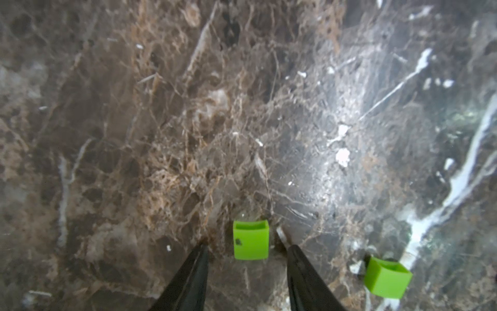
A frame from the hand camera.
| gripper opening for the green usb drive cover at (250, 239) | 1.8 cm |
